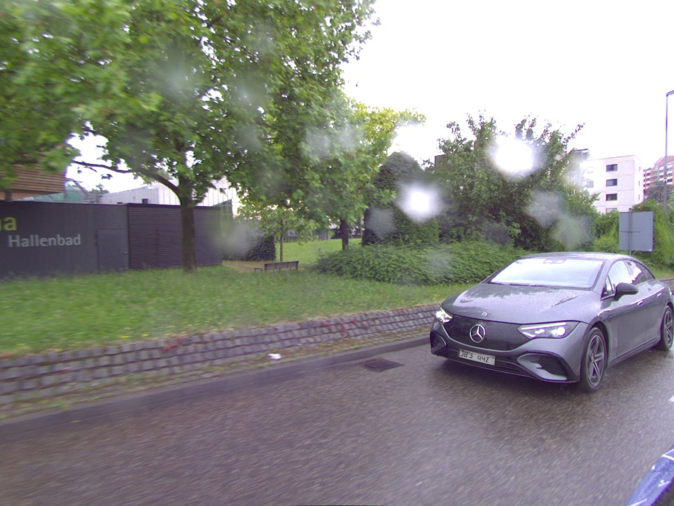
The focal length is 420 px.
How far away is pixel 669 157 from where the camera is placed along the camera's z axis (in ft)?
77.0

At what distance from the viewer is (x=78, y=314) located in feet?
17.7

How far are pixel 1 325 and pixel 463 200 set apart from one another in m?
11.7

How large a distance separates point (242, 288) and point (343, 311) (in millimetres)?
1852

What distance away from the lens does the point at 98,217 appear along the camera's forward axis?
19.3 meters

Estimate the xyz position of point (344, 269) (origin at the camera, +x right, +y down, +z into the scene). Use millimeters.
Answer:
(203, 385, 10269)

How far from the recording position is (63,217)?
18.3 meters

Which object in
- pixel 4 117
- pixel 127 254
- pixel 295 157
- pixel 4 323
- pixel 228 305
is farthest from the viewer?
pixel 127 254

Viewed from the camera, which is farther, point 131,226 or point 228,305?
point 131,226

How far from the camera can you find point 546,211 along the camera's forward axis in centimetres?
1398

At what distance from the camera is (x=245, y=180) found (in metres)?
8.86

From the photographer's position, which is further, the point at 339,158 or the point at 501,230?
the point at 501,230

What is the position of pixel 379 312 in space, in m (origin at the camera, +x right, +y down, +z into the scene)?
(0.73, 0.97, 7.13)

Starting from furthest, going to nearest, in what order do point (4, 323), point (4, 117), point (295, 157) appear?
point (295, 157), point (4, 117), point (4, 323)

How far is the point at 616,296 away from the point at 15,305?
7.68 meters

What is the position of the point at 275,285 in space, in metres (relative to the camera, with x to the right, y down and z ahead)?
(-1.25, 0.63, 8.55)

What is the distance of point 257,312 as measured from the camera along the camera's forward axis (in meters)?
6.28

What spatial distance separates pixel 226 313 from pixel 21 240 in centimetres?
1595

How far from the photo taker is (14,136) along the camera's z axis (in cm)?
653

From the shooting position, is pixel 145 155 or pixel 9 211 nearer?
pixel 145 155

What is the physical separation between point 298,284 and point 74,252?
581 inches

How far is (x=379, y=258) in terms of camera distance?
10191 mm

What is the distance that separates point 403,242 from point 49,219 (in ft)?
50.8
